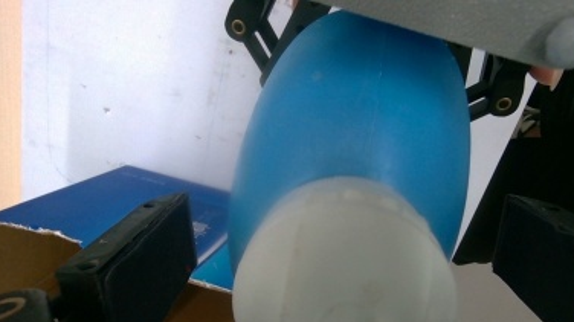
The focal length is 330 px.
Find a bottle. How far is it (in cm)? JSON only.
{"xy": [348, 193], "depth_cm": 6.5}
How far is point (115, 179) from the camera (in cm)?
32.8
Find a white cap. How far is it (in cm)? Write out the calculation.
Pixel: (344, 287)
Edges: (237, 271), (449, 271)
Size in the image = 449 - 237 = 212 px
Physical size ≈ 4.1 cm
Depth = focal length × physical size / size in the image = 330 × 4.1 / 212 = 6.4 cm
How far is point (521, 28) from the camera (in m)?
0.068
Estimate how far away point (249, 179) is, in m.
0.087
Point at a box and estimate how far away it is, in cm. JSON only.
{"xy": [54, 229], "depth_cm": 22.6}
